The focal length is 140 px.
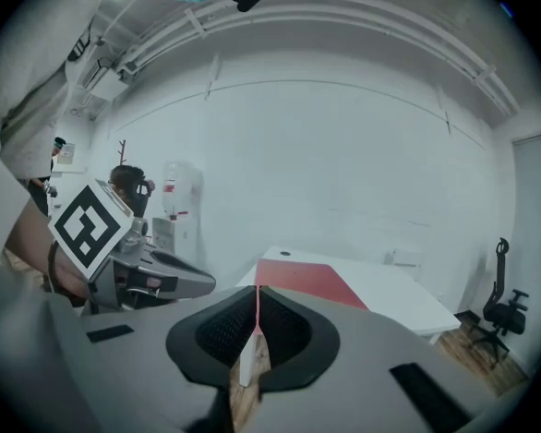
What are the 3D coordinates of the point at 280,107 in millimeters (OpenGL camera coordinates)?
(87, 883, -967)

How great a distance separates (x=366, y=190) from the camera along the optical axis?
35.95 inches

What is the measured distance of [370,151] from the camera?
34.44 inches

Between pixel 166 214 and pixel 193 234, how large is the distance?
0.971 ft

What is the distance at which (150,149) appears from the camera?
1.276 m

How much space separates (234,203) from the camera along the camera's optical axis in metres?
1.114

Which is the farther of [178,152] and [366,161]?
[178,152]

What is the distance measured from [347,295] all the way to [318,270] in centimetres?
21.9

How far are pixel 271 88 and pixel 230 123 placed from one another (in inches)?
18.95

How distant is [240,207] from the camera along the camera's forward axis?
3.627 feet

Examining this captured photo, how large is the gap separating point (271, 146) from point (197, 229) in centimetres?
97.7

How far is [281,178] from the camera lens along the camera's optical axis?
1.024 metres

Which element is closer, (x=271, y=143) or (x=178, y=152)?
(x=271, y=143)

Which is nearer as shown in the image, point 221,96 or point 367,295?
point 367,295

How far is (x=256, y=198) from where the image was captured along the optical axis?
1.074 meters

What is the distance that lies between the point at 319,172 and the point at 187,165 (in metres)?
1.059

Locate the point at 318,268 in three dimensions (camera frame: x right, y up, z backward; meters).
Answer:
(0.256, -0.272, -0.696)

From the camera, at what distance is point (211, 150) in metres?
1.111

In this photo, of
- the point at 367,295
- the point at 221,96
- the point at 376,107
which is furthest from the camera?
the point at 221,96

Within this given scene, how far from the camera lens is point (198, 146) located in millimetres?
1136

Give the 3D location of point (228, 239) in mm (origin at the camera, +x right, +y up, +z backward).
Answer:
(-357, -198, -1153)

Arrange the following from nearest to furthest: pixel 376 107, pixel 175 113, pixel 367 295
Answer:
pixel 367 295, pixel 376 107, pixel 175 113

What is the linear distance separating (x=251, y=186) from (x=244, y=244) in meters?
0.469
